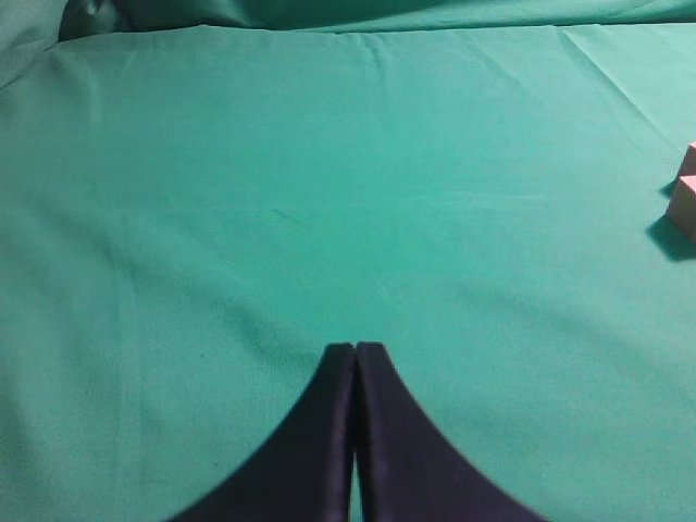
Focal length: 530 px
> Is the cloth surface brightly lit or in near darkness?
Brightly lit
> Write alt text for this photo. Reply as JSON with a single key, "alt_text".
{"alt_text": "A mostly empty green cloth surface with pinkish blocks at the right edge and dark gripper fingers at the bottom."}
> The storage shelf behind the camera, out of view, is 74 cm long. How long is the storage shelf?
The storage shelf is 74 cm long.
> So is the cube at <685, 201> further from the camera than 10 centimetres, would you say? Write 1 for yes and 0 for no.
1
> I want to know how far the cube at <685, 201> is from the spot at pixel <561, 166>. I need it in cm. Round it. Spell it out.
nine centimetres
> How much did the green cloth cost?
I can't tell the cloth's price from a photo.
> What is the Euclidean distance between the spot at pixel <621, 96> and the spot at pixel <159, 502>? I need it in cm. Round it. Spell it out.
forty-nine centimetres
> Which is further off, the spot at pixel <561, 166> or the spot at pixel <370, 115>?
the spot at pixel <370, 115>
